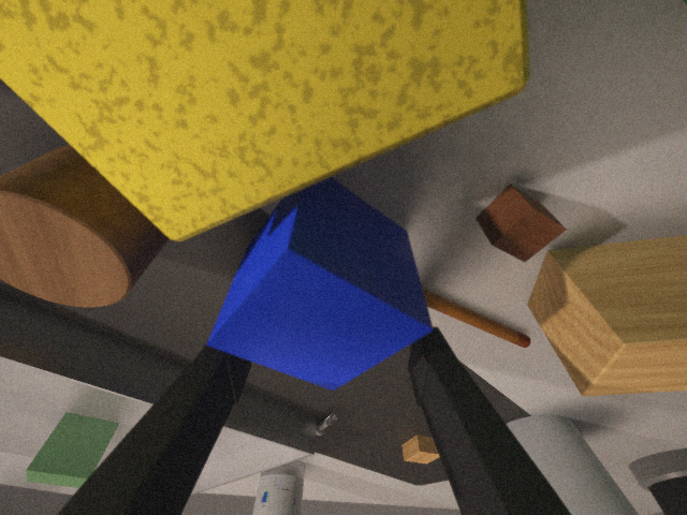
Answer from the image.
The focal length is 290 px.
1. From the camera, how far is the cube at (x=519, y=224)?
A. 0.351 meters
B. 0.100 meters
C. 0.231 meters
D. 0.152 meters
B.
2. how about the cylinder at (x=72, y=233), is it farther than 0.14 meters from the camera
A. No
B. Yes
A.
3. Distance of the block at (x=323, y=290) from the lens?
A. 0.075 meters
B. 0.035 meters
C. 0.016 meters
A.
